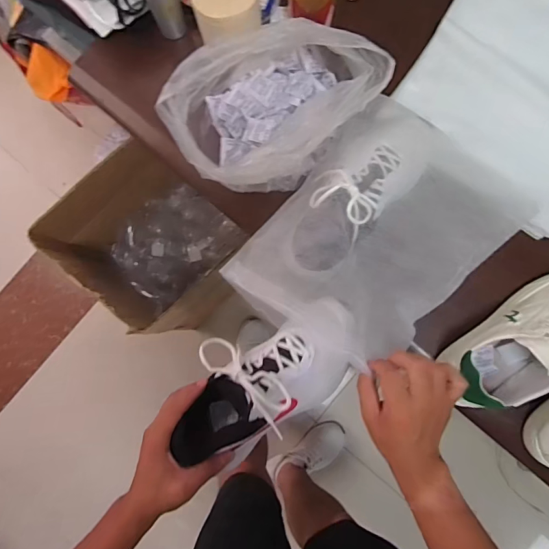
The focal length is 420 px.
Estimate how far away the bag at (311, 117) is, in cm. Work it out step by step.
Edge pixels: (343, 30), (201, 176)
Actual size across the line of sight ~ 27.6 cm
Size in the image = sqrt((343 - 201)**2 + (176 - 30)**2) = 204 px
Depth = focal length * actual size / size in the image = 420 * 27.6 / 204 = 56.8 cm
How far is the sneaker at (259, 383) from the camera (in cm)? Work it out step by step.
Edge pixels: (169, 443), (350, 325)
Actual size across the line of sight ~ 25.6 cm
Size in the image = sqrt((350 - 169)**2 + (443 - 325)**2) = 216 px
Depth = focal length * actual size / size in the image = 420 * 25.6 / 216 = 49.8 cm
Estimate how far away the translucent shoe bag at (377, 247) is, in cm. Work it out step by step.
Edge pixels: (437, 127), (273, 323)
Actual size across the line of sight ~ 34.0 cm
Size in the image = sqrt((437 - 273)**2 + (323 - 127)**2) = 256 px
Depth = focal length * actual size / size in the image = 420 * 34.0 / 256 = 55.8 cm
